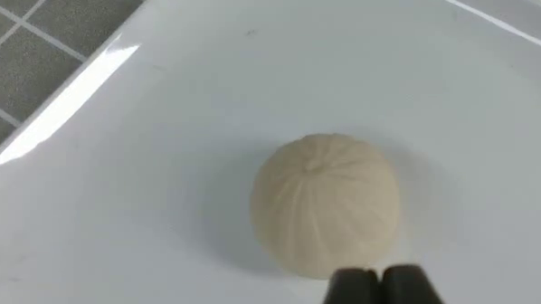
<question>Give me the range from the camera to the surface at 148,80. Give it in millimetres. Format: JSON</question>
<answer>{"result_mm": 348}</answer>
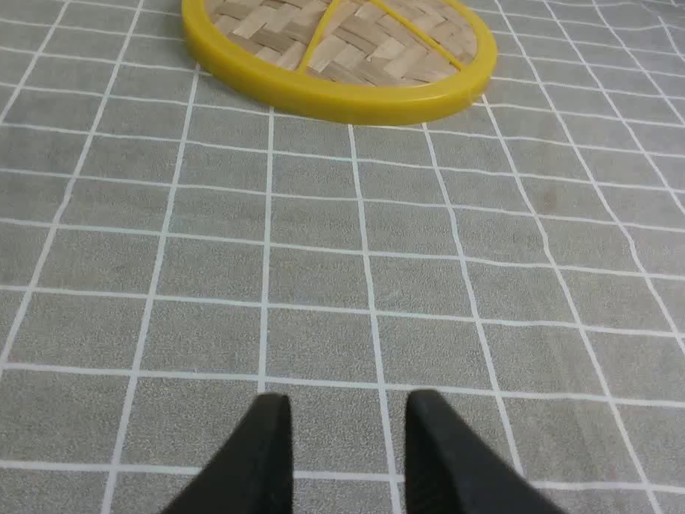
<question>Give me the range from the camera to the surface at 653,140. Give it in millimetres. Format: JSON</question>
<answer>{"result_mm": 388}</answer>
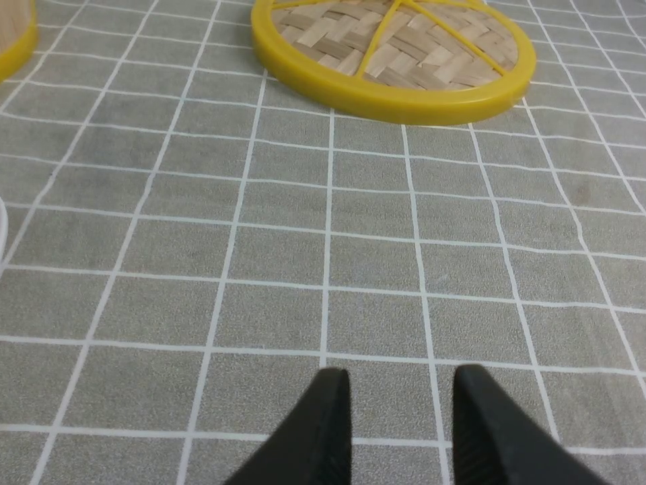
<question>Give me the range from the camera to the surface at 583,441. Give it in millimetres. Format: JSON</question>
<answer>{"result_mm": 211}</answer>
